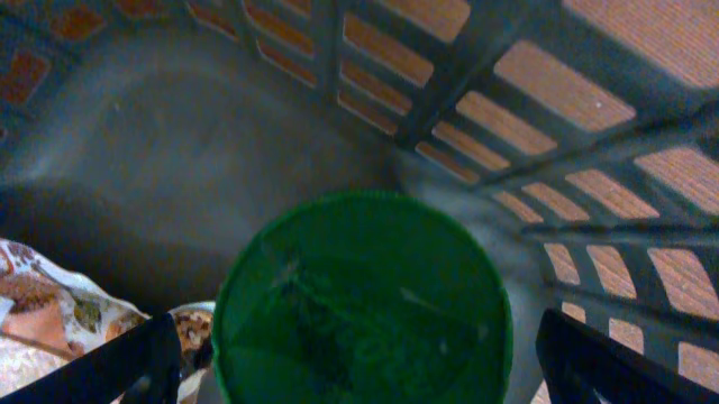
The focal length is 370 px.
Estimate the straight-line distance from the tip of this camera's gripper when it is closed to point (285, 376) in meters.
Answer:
0.026

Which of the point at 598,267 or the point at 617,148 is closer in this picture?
the point at 617,148

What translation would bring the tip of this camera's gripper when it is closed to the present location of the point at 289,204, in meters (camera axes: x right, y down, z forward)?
(-0.030, -0.033, 0.061)

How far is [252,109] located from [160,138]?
0.041 metres

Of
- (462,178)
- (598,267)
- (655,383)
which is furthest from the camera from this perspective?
(462,178)

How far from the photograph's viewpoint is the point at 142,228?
15.3 centimetres

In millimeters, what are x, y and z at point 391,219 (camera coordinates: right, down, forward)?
(6, 3, 74)

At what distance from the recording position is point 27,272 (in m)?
0.137

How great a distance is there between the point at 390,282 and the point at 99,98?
14.9 centimetres

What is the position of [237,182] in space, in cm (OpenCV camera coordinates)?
(-5.2, -0.9, 15.5)

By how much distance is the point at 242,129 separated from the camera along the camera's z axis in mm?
155

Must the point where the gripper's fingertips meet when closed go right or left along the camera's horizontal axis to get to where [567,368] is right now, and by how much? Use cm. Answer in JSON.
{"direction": "right", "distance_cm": 4.8}

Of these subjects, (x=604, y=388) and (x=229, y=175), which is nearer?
(x=604, y=388)

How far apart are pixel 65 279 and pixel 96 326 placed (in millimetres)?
22

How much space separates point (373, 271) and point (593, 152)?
0.057 metres

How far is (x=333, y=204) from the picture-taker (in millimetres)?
73

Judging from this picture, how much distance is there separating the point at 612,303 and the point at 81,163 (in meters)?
0.209

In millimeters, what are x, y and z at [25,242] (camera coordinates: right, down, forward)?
(-139, 17, 149)

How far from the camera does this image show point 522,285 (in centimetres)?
15.5

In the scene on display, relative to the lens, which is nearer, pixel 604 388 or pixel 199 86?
pixel 604 388

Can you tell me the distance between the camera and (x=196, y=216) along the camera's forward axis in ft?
0.504

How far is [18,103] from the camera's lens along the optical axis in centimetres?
13.7

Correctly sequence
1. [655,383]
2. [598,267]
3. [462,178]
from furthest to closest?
[462,178], [598,267], [655,383]

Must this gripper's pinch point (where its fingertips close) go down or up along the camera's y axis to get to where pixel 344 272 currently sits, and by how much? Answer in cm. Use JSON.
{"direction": "up", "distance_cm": 2.0}

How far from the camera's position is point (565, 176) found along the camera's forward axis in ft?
0.329

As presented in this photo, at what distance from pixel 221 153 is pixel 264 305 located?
3.89 inches

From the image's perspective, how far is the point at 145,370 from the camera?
81mm
